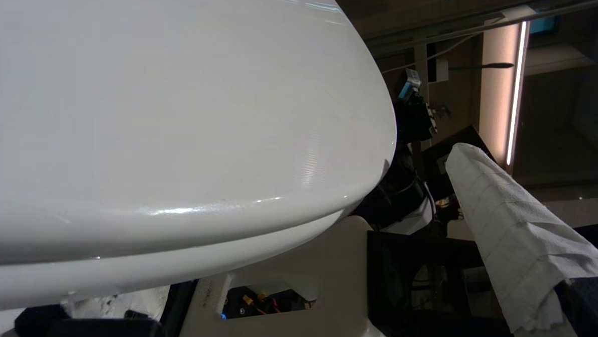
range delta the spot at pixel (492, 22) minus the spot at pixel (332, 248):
54 cm.
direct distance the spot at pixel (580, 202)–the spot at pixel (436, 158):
101 cm.
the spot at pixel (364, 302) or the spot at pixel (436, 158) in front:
The spot at pixel (364, 302).
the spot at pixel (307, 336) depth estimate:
31 cm.
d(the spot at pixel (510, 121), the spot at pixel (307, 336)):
150 cm.
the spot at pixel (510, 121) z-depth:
143 cm.
